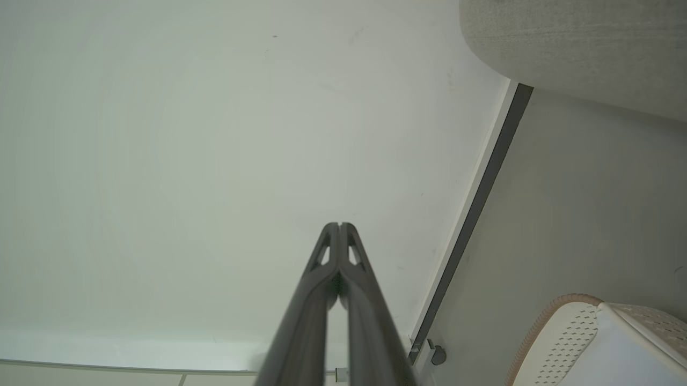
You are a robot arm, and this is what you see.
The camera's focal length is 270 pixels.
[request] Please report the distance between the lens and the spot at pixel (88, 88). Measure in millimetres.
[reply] 519 mm
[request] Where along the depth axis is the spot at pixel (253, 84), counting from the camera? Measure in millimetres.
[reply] 552 mm
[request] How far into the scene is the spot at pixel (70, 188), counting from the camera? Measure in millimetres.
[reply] 626 mm
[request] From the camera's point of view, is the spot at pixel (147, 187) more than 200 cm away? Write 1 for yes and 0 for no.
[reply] 0
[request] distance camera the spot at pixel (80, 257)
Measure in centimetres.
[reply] 73.8 cm
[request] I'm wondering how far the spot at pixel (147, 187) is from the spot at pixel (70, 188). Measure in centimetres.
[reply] 19.4 cm
